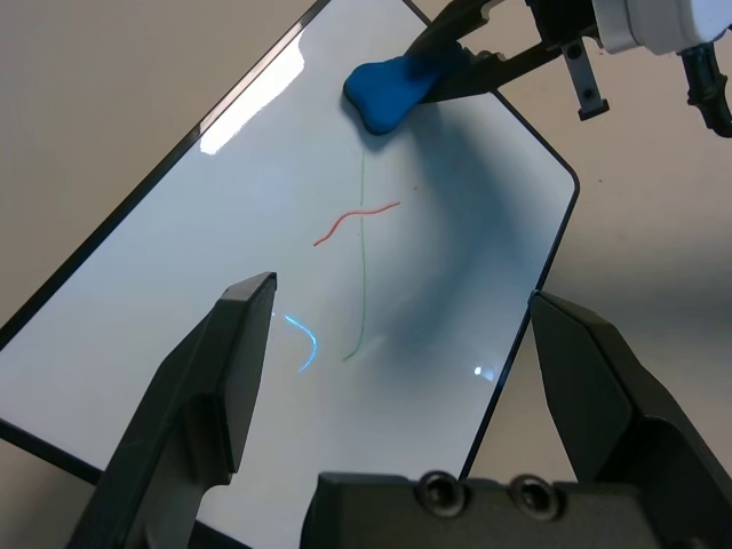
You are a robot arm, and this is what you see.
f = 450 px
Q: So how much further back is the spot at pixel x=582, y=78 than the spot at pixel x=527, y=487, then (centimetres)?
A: 15.8 centimeters
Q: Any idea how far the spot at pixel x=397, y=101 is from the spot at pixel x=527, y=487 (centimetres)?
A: 26.3 centimeters
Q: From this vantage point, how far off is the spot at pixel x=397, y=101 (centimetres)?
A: 28.4 centimeters
